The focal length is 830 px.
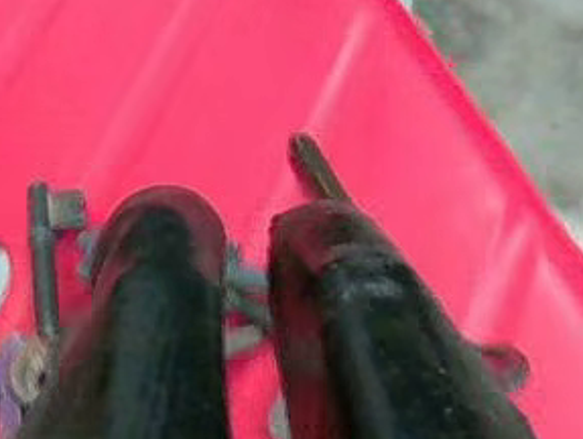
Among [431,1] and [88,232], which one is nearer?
[88,232]

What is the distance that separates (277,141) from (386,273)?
11.5 cm

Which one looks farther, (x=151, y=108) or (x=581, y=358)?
(x=151, y=108)

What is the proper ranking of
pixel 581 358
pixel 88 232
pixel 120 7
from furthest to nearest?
pixel 120 7, pixel 88 232, pixel 581 358

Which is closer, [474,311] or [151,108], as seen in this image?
[474,311]

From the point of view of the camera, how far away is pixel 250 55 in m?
0.200

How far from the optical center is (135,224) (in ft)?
0.272

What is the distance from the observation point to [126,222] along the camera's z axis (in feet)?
0.280

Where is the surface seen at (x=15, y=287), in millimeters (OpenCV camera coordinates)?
(-63, 15, 178)

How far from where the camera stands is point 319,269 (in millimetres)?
75

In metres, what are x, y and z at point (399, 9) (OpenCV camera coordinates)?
(0.025, -0.051, 0.200)

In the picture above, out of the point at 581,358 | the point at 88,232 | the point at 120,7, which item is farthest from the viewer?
the point at 120,7

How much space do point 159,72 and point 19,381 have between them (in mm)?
87

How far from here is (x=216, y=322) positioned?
6.8 centimetres

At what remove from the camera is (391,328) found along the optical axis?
6.6 centimetres

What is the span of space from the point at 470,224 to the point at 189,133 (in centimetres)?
6.9

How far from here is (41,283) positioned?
6.66 inches

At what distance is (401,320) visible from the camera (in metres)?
0.067

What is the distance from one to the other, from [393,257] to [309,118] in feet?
0.366

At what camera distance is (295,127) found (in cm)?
18.6

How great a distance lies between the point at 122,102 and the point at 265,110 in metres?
0.038

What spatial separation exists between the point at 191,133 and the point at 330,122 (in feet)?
0.108

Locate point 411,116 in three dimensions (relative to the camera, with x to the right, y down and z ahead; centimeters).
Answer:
(2.6, -2.2, 18.1)
